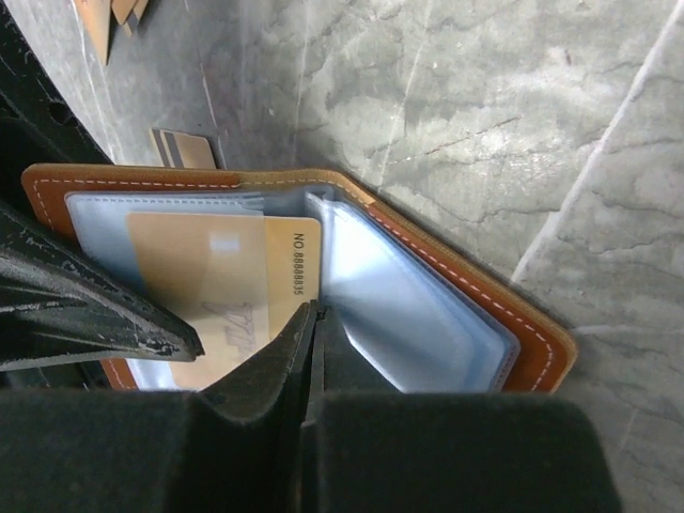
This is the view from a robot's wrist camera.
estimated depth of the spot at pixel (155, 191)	12.6 centimetres
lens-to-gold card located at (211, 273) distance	13.8 centimetres
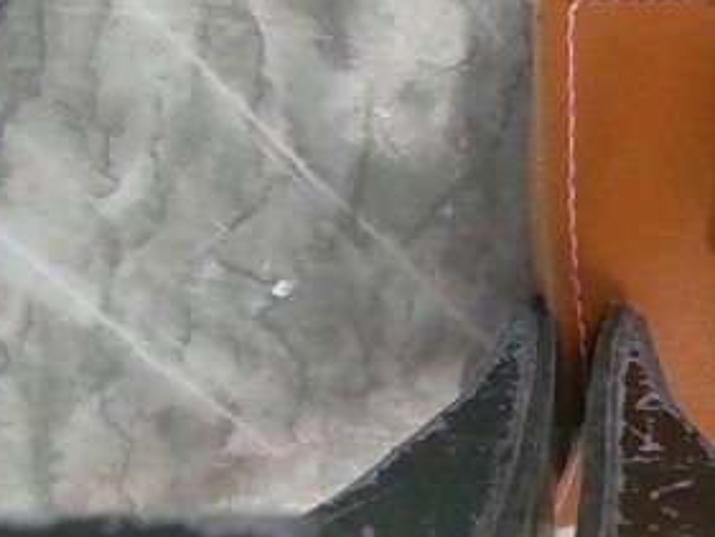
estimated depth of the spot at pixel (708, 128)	13.9 centimetres
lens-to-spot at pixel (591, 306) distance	14.2 centimetres
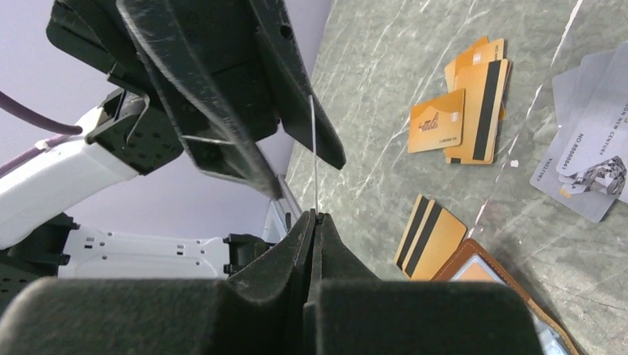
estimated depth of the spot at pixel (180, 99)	20.2 centimetres
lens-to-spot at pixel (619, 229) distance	20.0 centimetres
